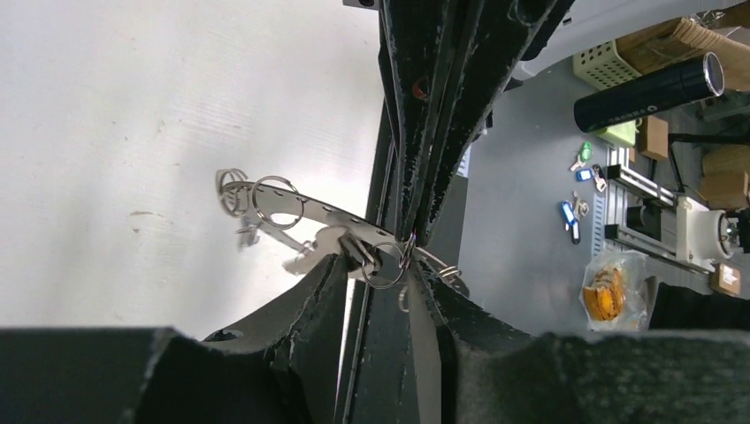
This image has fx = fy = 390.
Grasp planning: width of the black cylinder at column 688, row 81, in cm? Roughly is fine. 6 cm.
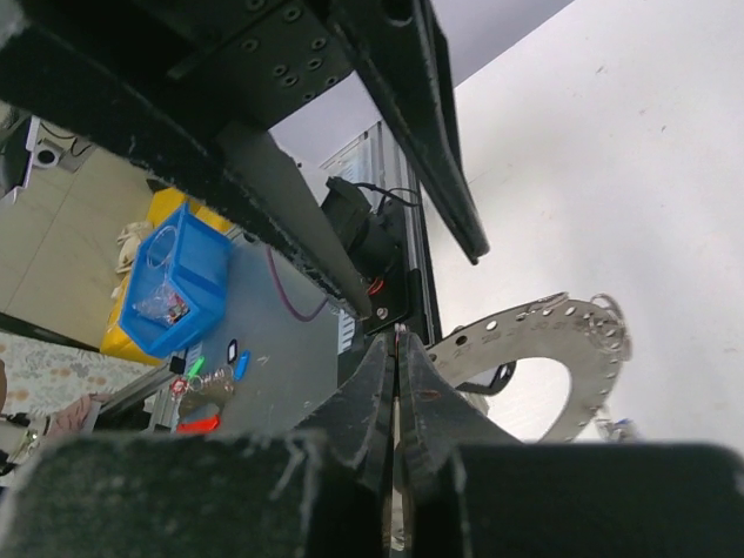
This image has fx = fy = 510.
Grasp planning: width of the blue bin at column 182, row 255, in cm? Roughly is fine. 24 cm.
